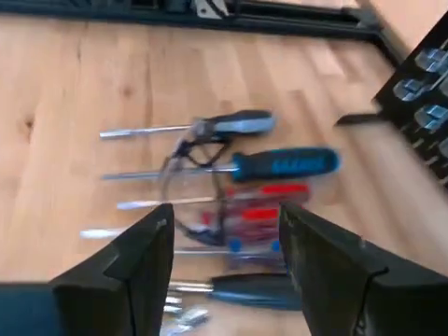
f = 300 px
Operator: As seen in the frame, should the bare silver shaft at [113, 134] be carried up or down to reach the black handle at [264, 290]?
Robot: Down.
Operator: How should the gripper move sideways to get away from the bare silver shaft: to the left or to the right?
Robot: Right.
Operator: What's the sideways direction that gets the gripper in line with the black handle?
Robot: Right.
